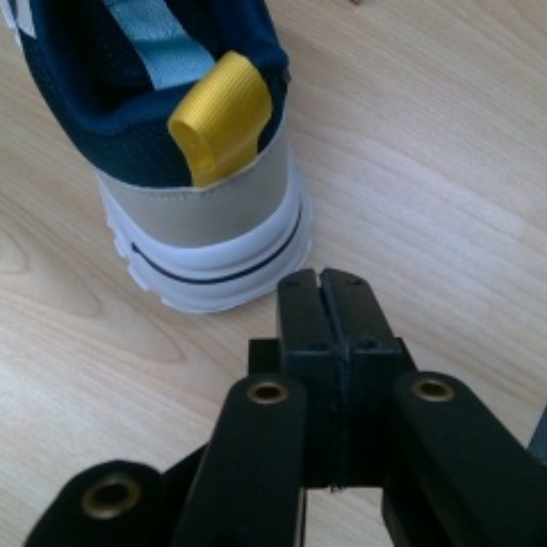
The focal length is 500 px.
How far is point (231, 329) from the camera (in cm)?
20.8
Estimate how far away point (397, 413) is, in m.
0.073
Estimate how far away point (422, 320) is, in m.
0.213
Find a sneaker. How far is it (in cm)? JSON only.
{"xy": [162, 74], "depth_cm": 16.1}
